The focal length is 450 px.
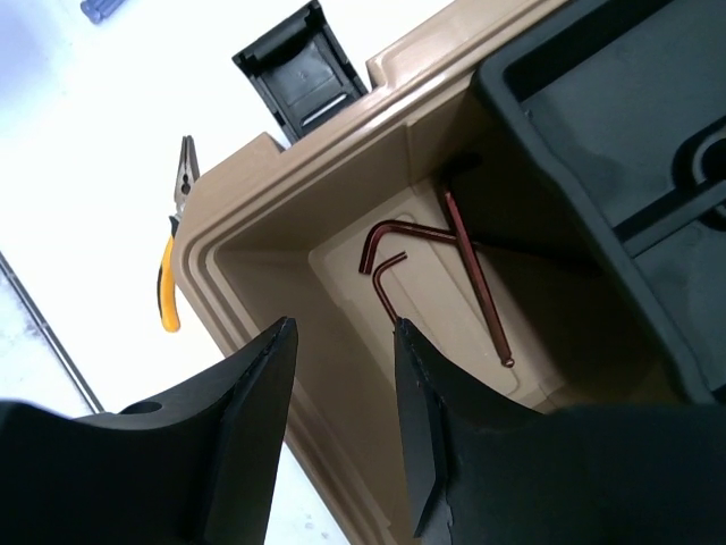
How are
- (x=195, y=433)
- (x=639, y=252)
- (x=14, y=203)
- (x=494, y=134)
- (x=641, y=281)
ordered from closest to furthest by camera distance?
(x=195, y=433)
(x=641, y=281)
(x=639, y=252)
(x=494, y=134)
(x=14, y=203)

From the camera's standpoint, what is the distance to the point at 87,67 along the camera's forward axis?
38.0 centimetres

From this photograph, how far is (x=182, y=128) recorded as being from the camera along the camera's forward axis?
1.221 feet

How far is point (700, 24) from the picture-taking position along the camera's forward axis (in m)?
0.209

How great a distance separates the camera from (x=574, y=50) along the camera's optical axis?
0.647 ft

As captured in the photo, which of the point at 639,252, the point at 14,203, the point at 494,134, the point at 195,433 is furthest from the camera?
the point at 14,203

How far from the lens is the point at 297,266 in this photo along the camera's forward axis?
1.051ft

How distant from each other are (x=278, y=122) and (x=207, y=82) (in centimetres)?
18.4

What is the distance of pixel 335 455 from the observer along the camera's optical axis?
200mm

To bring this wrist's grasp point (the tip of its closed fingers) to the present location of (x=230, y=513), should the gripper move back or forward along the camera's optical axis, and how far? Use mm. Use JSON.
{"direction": "back", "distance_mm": 70}

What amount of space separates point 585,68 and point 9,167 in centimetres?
46.0

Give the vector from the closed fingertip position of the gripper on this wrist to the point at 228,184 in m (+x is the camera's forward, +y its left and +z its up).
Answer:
(0.041, 0.051, 0.057)

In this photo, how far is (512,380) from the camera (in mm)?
348

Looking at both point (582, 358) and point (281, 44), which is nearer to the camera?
point (281, 44)

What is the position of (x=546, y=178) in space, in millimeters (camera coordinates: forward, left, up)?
(179, -74, 41)

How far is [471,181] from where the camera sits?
340 millimetres

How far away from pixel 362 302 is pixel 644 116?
22.2 cm

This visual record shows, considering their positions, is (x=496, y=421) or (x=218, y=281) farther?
(x=218, y=281)

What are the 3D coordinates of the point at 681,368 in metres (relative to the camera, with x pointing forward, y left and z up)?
(0.174, -0.126, -0.035)

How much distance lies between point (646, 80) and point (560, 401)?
213 millimetres

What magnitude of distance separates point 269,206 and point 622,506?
0.605ft

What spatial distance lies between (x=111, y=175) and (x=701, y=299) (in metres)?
0.429

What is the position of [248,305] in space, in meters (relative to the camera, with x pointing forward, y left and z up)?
(0.207, 0.053, -0.012)

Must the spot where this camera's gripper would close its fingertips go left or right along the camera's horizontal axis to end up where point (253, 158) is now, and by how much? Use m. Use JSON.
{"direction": "left", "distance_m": 0.040}

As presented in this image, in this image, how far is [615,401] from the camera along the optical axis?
0.902 ft

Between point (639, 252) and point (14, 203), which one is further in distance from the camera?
point (14, 203)

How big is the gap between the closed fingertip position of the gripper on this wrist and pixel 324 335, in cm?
13.2
